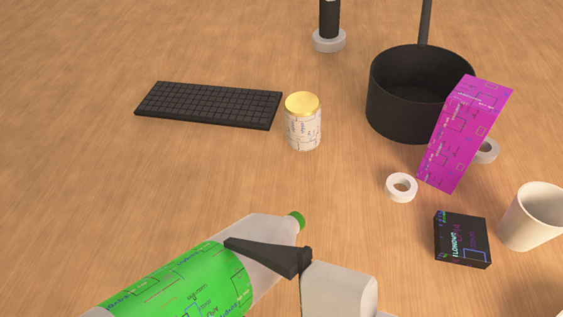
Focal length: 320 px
Distance, the pot at (414, 83) to the box at (461, 131) in millimetres? Number only.
324
Distance, the surface at (281, 204) to the bottle at (207, 275) in millimetres? Number only.
322
Distance, the keyboard at (211, 105) to the surface at (518, 165) in millimetres? Number only.
669
Distance, the surface at (114, 44) to the surface at (171, 316) in millimetres? Number only.
1053
Distance, the surface at (12, 285) to the surface at (393, 57) in millimetres? Number only.
865
